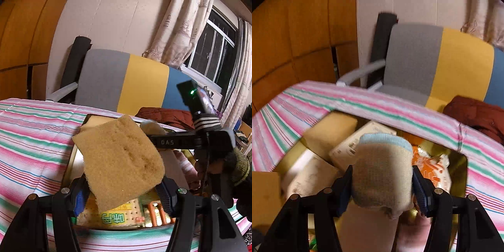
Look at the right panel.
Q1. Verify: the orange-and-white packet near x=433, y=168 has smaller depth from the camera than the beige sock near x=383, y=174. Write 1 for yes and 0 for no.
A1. 0

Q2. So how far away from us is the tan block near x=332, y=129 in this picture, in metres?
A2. The depth is 0.186 m.

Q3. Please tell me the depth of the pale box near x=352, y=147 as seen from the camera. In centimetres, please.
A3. That's 16.5 cm.

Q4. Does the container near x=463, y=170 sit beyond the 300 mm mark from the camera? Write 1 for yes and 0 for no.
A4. 0

